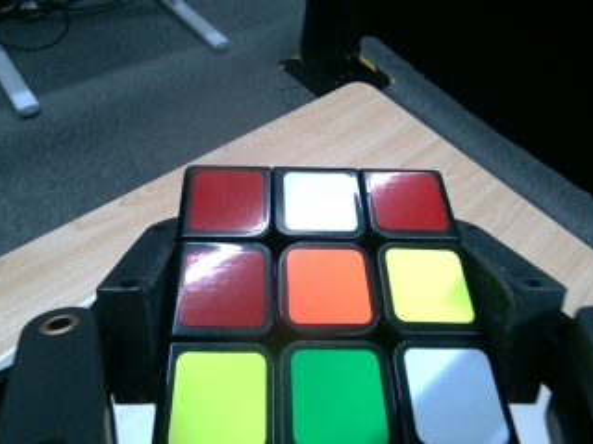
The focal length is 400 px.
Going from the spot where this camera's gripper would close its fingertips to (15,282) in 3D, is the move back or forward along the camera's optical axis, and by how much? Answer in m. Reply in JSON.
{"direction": "forward", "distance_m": 0.205}

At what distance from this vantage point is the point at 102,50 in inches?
60.67

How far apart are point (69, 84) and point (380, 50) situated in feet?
4.248

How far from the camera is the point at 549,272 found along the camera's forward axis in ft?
1.347

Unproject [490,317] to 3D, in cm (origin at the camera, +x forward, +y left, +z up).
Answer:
(7.8, -3.6, -1.8)

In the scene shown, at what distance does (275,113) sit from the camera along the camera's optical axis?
1.478 m

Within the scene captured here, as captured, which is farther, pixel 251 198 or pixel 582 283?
pixel 582 283

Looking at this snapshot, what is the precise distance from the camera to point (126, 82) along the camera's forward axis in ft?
4.770

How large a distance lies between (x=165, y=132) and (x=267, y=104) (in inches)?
15.62

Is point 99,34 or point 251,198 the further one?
point 99,34

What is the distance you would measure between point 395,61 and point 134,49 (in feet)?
3.620

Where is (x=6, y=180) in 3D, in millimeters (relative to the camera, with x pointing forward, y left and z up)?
(1121, 854, 123)

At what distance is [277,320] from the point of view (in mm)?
76

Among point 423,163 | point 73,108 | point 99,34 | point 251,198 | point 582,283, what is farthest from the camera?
point 99,34

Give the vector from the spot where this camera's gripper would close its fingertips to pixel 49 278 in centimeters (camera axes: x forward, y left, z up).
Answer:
(21.1, 21.1, -4.0)

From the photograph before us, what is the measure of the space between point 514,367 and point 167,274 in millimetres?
67

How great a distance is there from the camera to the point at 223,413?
6.5cm

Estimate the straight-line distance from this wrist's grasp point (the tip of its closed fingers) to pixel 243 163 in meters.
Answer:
0.331

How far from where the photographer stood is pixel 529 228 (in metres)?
0.440

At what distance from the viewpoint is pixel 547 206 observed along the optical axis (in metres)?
1.400

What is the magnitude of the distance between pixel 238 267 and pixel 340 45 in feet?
5.160

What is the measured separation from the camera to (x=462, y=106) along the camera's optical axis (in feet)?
5.432

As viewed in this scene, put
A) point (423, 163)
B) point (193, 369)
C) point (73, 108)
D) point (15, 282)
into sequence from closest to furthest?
point (193, 369), point (15, 282), point (423, 163), point (73, 108)

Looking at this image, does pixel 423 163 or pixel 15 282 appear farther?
pixel 423 163

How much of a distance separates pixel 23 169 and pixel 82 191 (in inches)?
8.12

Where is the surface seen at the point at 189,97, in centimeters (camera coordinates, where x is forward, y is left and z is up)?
(145.6, 39.4, 46.1)

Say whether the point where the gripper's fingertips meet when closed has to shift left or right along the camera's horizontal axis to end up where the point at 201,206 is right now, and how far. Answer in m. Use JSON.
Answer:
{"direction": "left", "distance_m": 0.024}
